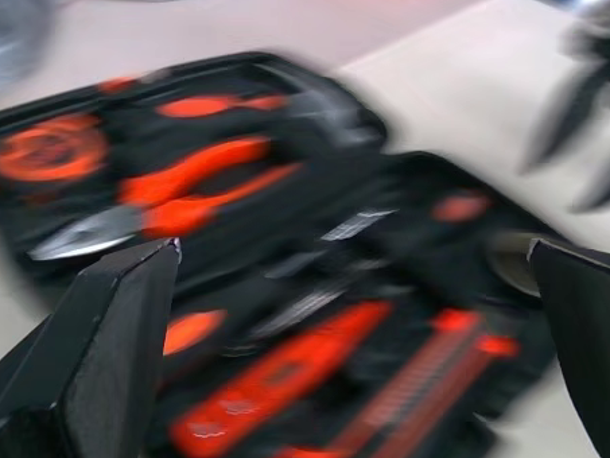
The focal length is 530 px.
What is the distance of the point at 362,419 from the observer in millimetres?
206

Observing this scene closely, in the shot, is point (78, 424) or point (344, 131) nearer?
point (78, 424)

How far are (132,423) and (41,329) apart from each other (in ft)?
0.067

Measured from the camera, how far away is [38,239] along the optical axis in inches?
9.08

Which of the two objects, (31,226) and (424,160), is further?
(424,160)

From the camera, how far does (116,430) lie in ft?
0.236

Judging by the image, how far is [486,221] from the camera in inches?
11.95

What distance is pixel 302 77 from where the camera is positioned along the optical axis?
14.51 inches

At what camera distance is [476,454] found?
0.204 metres

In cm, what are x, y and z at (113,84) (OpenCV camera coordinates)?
(-11.5, -8.7, 32.1)

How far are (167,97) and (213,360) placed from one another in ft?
0.588

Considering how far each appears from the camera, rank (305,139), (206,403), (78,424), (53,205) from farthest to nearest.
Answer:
(305,139) > (53,205) > (206,403) > (78,424)

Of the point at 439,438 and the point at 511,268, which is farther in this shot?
the point at 511,268

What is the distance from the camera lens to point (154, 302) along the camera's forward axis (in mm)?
91

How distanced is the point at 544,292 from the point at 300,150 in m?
0.227

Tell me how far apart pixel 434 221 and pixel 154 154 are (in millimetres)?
157

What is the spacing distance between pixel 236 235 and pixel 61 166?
0.312 ft

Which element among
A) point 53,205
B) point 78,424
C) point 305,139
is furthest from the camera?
point 305,139

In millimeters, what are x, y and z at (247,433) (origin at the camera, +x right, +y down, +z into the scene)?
(-21, 74, 192)

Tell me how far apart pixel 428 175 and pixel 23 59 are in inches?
9.84

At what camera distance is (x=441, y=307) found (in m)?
0.258

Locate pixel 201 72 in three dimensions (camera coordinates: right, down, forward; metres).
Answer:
(-0.068, -0.104, 0.353)

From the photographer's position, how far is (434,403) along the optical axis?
215mm
